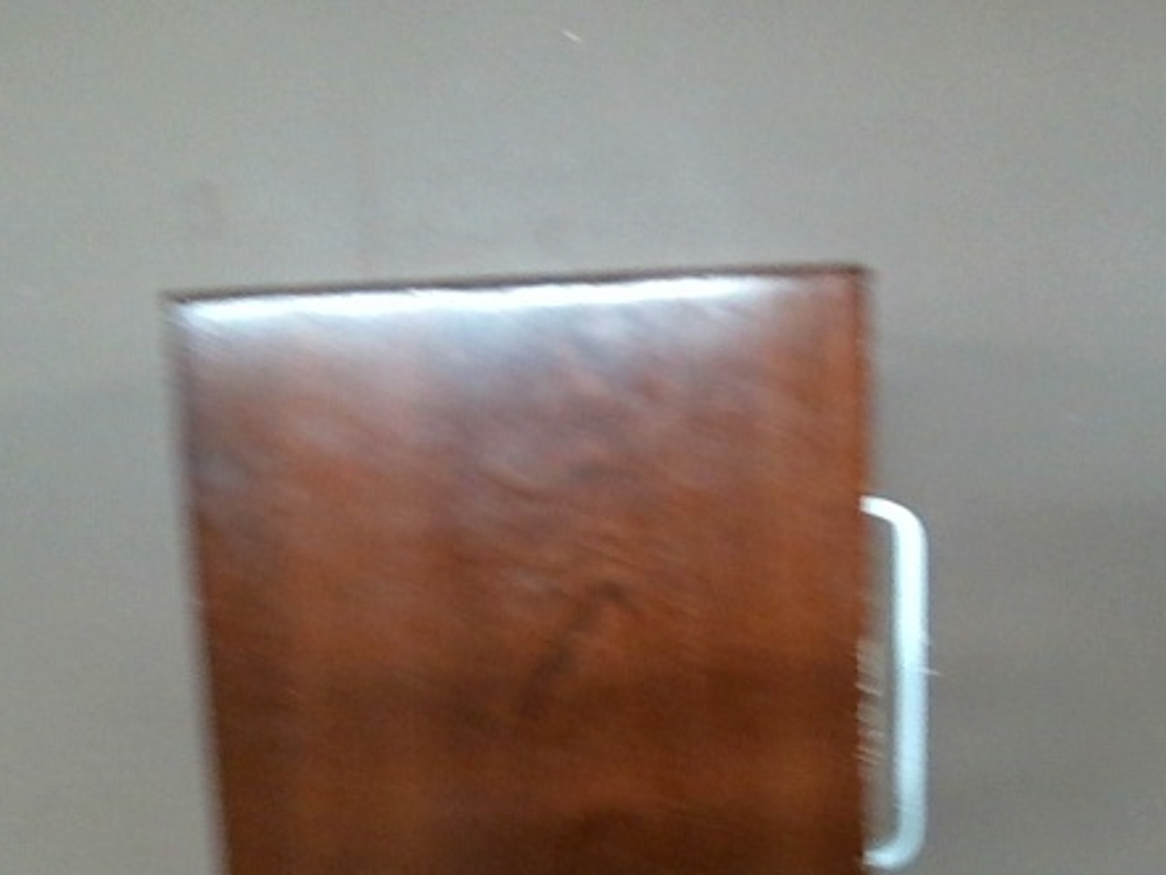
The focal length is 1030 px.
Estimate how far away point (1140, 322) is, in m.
0.579
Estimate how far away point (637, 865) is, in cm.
40.2
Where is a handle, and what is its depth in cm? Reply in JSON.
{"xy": [908, 560], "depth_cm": 59.5}
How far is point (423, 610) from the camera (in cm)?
38.7
